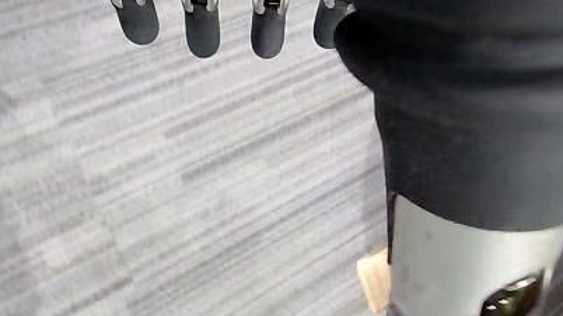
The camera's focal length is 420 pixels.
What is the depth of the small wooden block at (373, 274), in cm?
81.9
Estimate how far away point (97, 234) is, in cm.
56.8
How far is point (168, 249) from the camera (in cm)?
61.2
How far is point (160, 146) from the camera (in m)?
0.591
